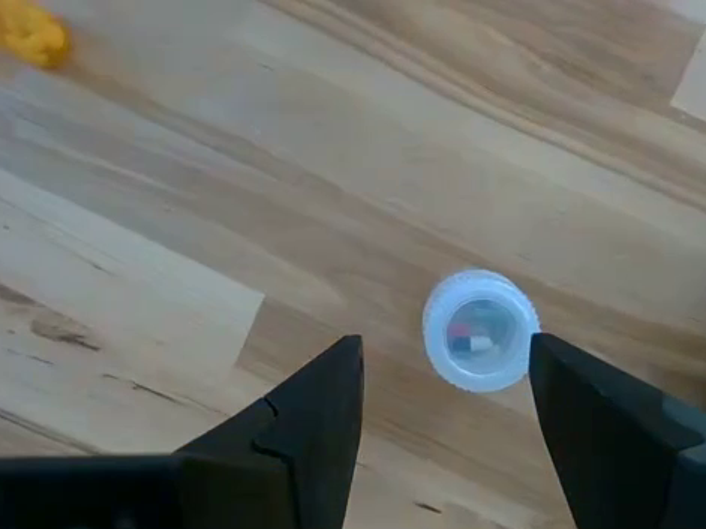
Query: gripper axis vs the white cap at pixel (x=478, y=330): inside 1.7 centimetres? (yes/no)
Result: No
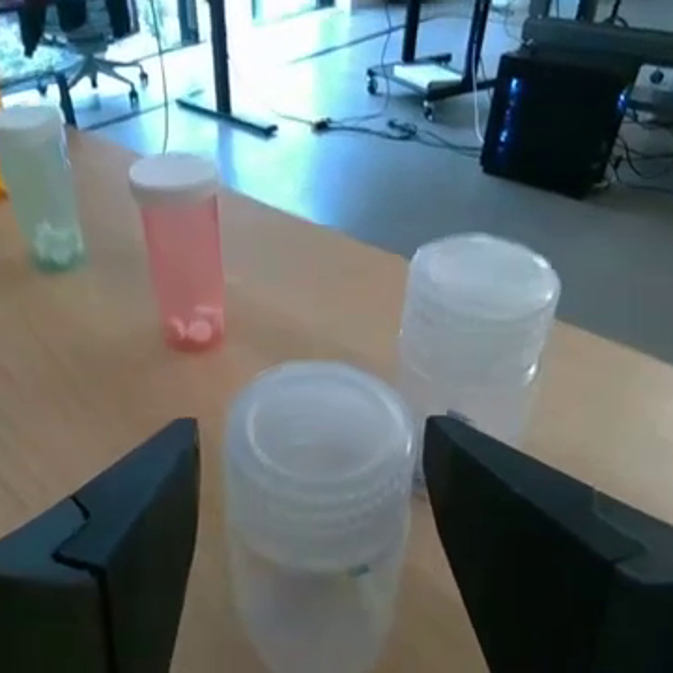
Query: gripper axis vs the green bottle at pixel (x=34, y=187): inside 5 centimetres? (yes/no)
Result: No
